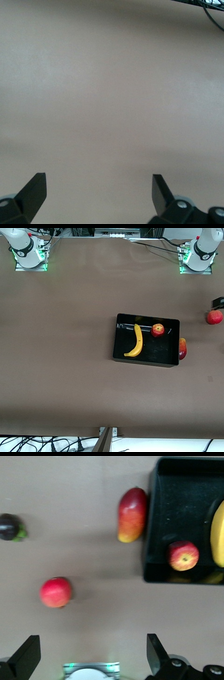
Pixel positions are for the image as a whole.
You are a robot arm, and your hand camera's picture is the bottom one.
The side offset from the fingertips to the pomegranate seen at x=56, y=592 works out to 116 millimetres to the left.
The approach depth from the fingertips to the pomegranate seen at x=56, y=592 is about 292 millimetres.
